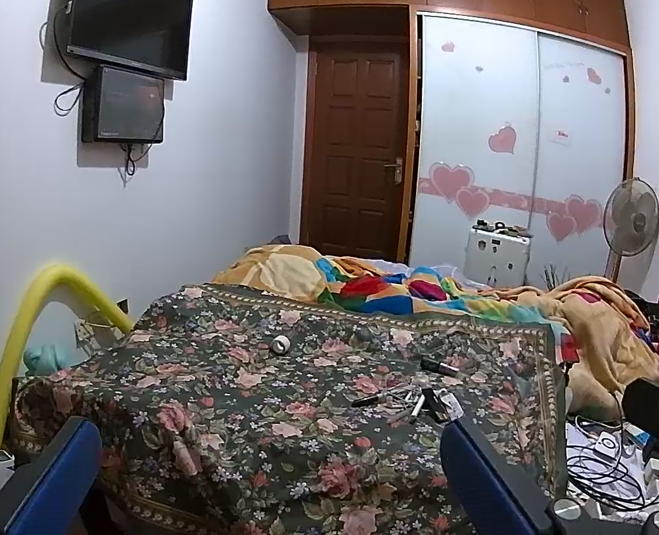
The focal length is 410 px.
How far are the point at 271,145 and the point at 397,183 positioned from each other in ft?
3.279

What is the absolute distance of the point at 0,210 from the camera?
2.995ft

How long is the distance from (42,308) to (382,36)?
2.992 metres

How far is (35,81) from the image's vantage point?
939mm

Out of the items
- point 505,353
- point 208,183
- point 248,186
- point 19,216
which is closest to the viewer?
point 505,353

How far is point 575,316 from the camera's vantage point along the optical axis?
0.943 m

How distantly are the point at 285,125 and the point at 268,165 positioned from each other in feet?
1.412

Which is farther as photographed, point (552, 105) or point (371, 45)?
point (371, 45)

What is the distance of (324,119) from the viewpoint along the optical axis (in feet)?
10.341

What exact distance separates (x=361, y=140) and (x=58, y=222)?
243.5cm

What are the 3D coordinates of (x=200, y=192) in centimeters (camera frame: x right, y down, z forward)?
(-66.3, -40.2, 202.6)

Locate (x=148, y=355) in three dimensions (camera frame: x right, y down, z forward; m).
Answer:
(-0.345, 0.166, 0.713)

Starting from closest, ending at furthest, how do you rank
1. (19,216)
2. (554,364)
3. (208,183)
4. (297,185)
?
(554,364)
(19,216)
(208,183)
(297,185)

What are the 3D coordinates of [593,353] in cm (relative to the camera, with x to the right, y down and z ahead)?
(69.4, 19.9, 87.5)

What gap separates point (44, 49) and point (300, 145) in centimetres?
241.4

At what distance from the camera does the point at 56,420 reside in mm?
562

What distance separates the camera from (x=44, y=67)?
96.0 centimetres

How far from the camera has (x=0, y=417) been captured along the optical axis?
875 millimetres

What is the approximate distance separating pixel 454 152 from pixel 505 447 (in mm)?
2128

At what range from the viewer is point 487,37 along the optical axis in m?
2.163

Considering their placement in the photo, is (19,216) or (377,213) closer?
(19,216)

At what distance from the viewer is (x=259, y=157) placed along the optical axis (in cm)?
266.1

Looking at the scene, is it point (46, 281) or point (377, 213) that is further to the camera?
point (377, 213)
